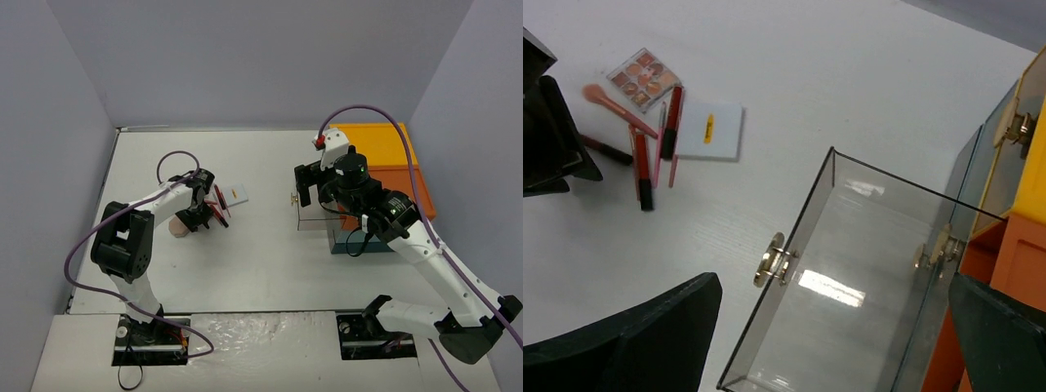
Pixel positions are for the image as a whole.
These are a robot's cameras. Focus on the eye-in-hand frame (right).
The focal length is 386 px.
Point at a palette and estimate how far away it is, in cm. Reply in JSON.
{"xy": [644, 74], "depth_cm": 50.1}
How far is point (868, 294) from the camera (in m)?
0.45
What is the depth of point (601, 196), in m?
0.46
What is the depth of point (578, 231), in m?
0.45
